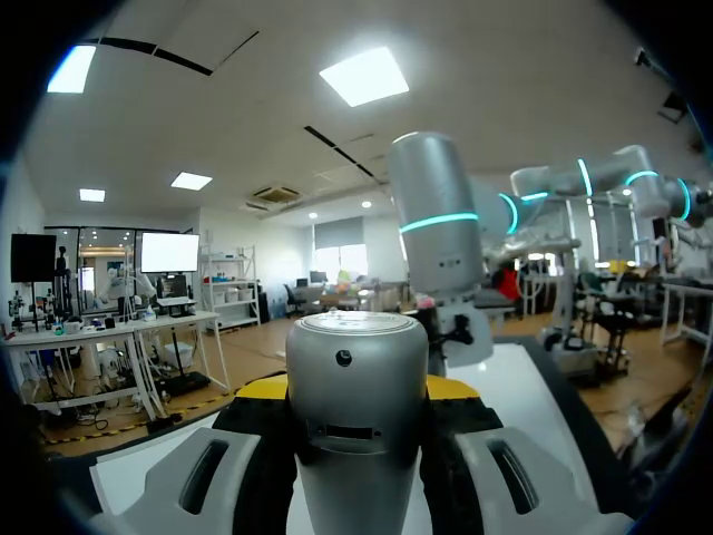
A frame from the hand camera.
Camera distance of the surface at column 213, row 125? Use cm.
172.3 cm
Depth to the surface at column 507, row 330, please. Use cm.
306.9 cm
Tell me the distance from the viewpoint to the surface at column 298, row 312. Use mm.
5997 mm
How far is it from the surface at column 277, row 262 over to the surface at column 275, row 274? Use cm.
32.0 cm
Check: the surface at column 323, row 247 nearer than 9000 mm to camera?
Yes
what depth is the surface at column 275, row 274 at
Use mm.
5694 mm
